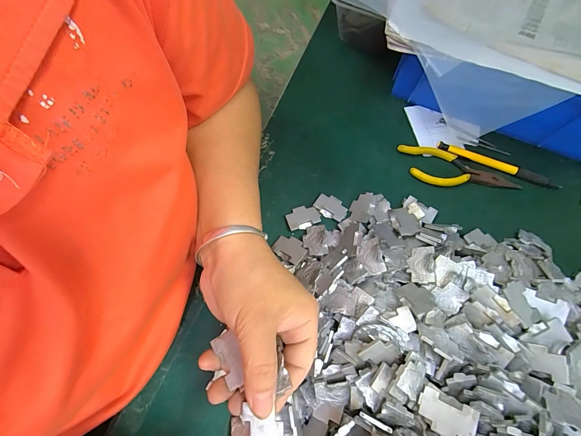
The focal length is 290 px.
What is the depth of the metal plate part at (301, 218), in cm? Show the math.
Opposite edges: (288, 225), (319, 213)
Actual size across the view: about 3.7 cm
Size in pixels = sqrt((319 - 288)^2 + (225 - 213)^2) = 33 px
Distance from the camera = focal length * actual size / size in pixels = 290 * 3.7 / 33 = 32.5 cm
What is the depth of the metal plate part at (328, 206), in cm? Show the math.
Opposite edges: (316, 198), (345, 217)
Actual size across the view: about 3.8 cm
Size in pixels = sqrt((345 - 316)^2 + (217 - 198)^2) = 35 px
Distance from the camera = focal length * actual size / size in pixels = 290 * 3.8 / 35 = 31.5 cm
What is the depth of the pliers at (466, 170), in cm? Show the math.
Opposite edges: (397, 147), (521, 188)
Actual size across the view: about 15.2 cm
Size in pixels = sqrt((521 - 397)^2 + (188 - 147)^2) = 131 px
Distance from the camera = focal length * actual size / size in pixels = 290 * 15.2 / 131 = 33.6 cm
